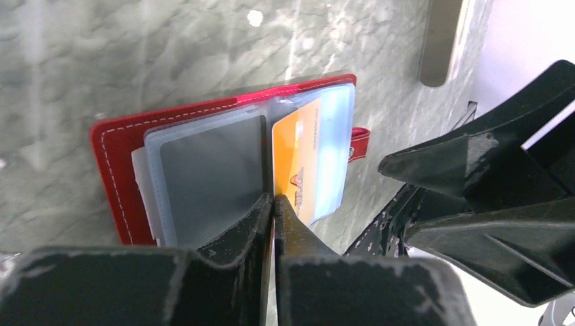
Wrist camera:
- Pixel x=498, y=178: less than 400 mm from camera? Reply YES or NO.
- YES.
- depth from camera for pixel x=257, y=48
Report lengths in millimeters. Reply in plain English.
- In camera coordinates, pixel x=257, y=48 has a depth of 135 mm.
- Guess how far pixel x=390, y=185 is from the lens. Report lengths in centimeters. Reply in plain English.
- The range from the camera to pixel x=390, y=185 is 33.8 cm.
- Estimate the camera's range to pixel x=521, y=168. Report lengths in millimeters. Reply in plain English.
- The distance between the lens and pixel x=521, y=168 is 183 mm.
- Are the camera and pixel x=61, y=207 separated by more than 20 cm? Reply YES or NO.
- NO.
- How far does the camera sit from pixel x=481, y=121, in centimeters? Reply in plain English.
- In camera coordinates, pixel x=481, y=121 has a depth of 17.9 cm.
